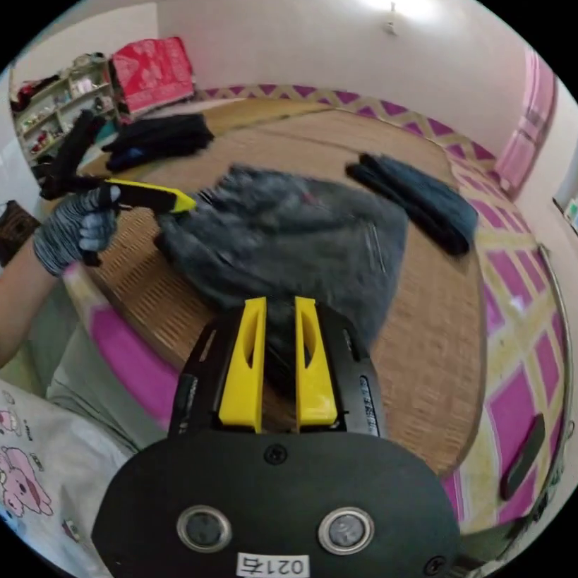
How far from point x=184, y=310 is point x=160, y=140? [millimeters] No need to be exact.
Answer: 707
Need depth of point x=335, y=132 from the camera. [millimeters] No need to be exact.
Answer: 846
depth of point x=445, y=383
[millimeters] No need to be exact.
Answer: 220
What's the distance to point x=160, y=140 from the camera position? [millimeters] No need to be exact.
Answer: 524
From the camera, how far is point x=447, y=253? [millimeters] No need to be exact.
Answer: 366
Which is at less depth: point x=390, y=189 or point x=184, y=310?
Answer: point x=184, y=310
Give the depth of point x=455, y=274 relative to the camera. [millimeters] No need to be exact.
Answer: 333
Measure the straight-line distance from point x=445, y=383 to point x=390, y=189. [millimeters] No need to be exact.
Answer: 460
